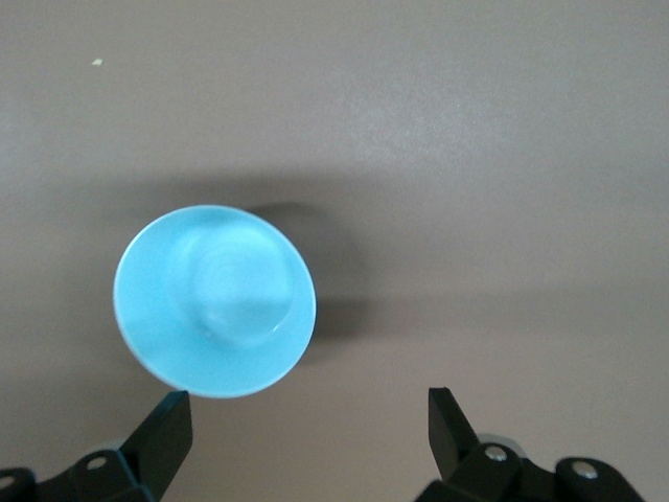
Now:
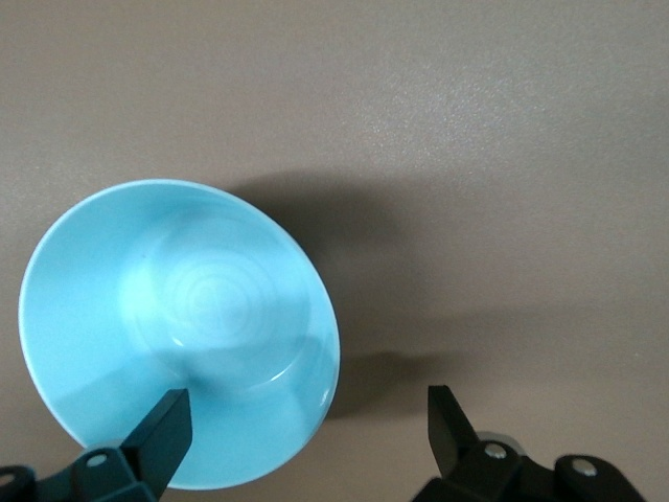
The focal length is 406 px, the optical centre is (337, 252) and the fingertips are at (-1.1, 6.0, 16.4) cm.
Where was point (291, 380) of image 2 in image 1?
[278, 334]
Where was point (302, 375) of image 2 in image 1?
[287, 332]
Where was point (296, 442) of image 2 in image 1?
[283, 369]
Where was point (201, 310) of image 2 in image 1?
[221, 284]
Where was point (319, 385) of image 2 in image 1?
[299, 336]
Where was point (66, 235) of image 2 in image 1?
[143, 240]
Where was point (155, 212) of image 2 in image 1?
[203, 218]
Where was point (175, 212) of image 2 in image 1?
[215, 218]
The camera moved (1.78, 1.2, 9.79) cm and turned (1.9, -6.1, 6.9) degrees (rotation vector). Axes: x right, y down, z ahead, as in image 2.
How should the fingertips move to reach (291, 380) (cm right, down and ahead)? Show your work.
Match in image 1: (278, 334)
Lens distortion: small
Corrected for the turn = (278, 334) rotated by (-1.9, 6.1, -6.9) degrees = (332, 351)
Disparity in x = 332 - 291 = 41 px
Pixels from centre = 332 - 337 = -5 px
Depth = (focal length * move right - pixels from centre * move ahead) / disparity = (406 * 1.78 - (-5) * 9.79) / 41 = (722.68 - (-48.95)) / 41 = 771.63 / 41 = 18.8 cm
Right of the camera = (x - centre x) * depth / focal length = (291 - 337) * 18.8 / 406 = -2.1 cm
Down from the camera = (y - centre y) * depth / focal length = (380 - 252) * 18.8 / 406 = 5.9 cm
Offset = (right, down, depth) - fingertips = (-2.1, 5.9, 18.8) - (-1.1, 6.0, 16.4) = (-1.0, -0.1, 2.4) cm
If I closed now, would that point be between the fingertips? no
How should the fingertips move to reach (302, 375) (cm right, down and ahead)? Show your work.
Match in image 1: (287, 332)
Lens distortion: small
Corrected for the turn = (287, 332) rotated by (-1.9, 6.1, -6.9) degrees = (341, 348)
Disparity in x = 341 - 302 = 39 px
Pixels from centre = 341 - 337 = 4 px
Depth = (focal length * move right - pixels from centre * move ahead) / disparity = (406 * 1.78 - 4 * 9.79) / 39 = (722.68 - 39.16) / 39 = 683.52 / 39 = 17.5 cm
Right of the camera = (x - centre x) * depth / focal length = (302 - 337) * 17.5 / 406 = -1.5 cm
Down from the camera = (y - centre y) * depth / focal length = (375 - 252) * 17.5 / 406 = 5.3 cm
Offset = (right, down, depth) - fingertips = (-1.5, 5.3, 17.5) - (-1.1, 6.0, 16.4) = (-0.4, -0.7, 1.1) cm
If I closed now, would that point be between the fingertips? maybe
